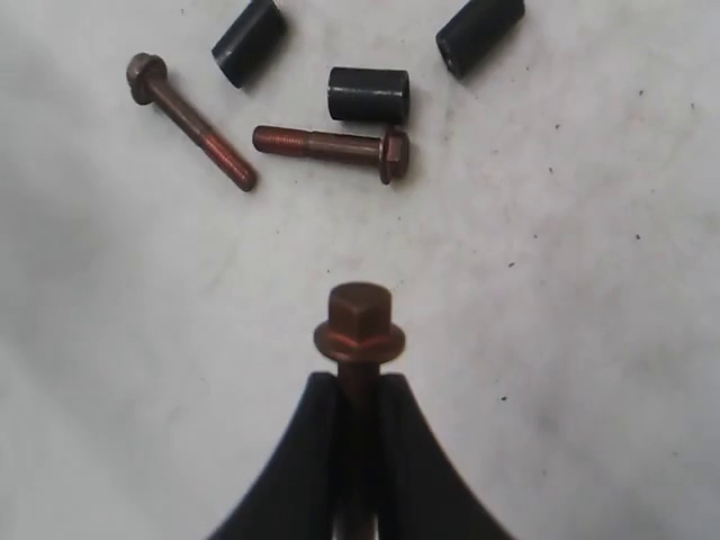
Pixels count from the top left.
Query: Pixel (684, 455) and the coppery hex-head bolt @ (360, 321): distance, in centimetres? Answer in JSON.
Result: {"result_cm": 13.5}
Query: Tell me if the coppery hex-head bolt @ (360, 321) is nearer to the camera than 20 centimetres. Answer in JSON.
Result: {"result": true}
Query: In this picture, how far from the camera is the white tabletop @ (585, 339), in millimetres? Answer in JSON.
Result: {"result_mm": 186}
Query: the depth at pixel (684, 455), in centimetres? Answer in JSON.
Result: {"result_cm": 17.2}
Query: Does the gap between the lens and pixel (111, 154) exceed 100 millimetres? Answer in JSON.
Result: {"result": true}
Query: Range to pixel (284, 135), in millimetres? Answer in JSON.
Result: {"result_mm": 220}
